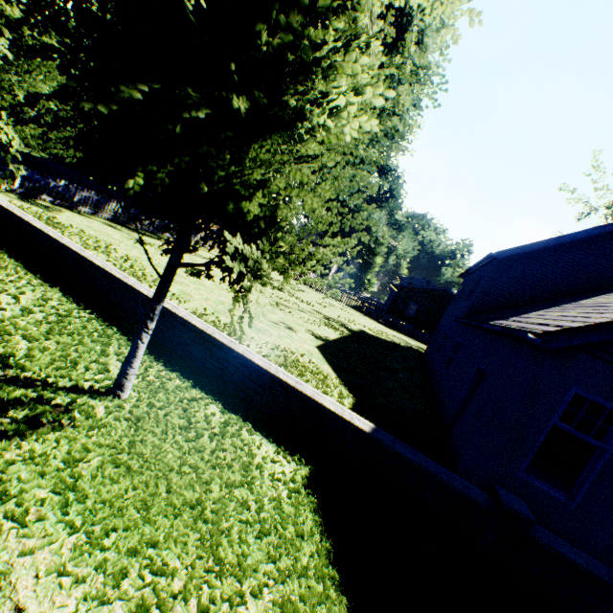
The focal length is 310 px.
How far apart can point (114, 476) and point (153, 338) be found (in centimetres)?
376

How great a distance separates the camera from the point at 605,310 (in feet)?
21.4

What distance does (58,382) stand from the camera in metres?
4.08

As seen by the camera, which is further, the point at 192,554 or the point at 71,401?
the point at 71,401

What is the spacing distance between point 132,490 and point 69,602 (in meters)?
1.00

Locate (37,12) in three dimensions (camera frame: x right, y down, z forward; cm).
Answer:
(-190, -208, 217)

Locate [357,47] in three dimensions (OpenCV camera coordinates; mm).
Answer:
(479, -2424, 2867)

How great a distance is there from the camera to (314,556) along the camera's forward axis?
130 inches

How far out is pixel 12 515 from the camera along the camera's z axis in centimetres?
246

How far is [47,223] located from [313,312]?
532 inches

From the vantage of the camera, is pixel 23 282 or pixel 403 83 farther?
pixel 403 83

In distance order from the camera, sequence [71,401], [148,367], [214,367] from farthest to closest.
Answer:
[214,367], [148,367], [71,401]

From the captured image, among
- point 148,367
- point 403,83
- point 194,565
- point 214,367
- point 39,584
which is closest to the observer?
point 39,584

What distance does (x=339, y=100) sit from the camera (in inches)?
115

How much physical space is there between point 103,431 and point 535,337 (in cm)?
688

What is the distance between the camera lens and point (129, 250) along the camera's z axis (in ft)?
43.7

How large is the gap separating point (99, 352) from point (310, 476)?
3983mm

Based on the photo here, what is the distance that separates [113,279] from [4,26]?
502 cm

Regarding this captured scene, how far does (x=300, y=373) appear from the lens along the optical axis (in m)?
8.31

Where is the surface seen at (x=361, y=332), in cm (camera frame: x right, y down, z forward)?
(371, 177, 2062)

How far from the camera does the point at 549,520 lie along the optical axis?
593cm

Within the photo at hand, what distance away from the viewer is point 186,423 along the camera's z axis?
4.40 metres
